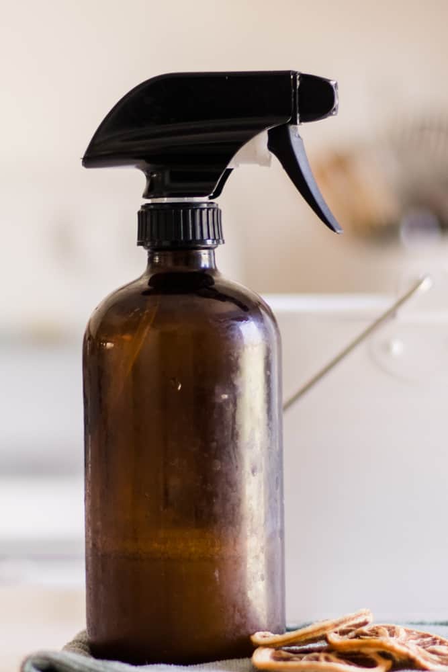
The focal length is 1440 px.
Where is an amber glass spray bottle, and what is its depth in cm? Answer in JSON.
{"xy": [188, 381], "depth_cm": 52.6}
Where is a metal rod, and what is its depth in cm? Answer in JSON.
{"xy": [361, 338], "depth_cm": 73.8}
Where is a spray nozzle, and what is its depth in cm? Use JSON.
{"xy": [213, 129], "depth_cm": 53.2}
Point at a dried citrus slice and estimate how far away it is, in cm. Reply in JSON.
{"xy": [314, 630], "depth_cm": 52.1}
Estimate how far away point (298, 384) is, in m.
0.754
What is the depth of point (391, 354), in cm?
75.1
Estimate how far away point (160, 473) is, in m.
0.529
